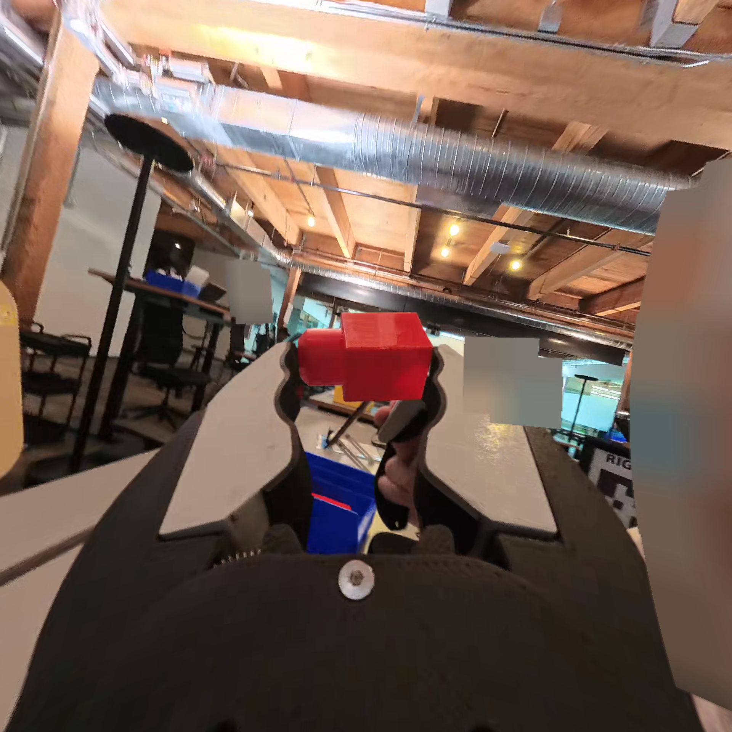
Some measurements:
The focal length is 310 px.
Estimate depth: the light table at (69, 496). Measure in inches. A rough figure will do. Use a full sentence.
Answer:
The distance from the camera to the light table at (69, 496) is 20 in.
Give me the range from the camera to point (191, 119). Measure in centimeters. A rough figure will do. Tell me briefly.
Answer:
Point (191, 119) lies at roughly 251 cm from the camera.
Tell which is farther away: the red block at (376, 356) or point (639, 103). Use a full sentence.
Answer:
For the red block at (376, 356) versus point (639, 103), the deeper object is point (639, 103).
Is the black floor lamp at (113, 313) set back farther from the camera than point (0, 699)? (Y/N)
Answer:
Y
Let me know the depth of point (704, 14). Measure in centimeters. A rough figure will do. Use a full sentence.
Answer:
From the viewpoint of this photo, point (704, 14) is 153 cm away.
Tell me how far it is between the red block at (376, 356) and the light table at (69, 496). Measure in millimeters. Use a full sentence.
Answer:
The estimated distance from the light table at (69, 496) to the red block at (376, 356) is 676 mm.
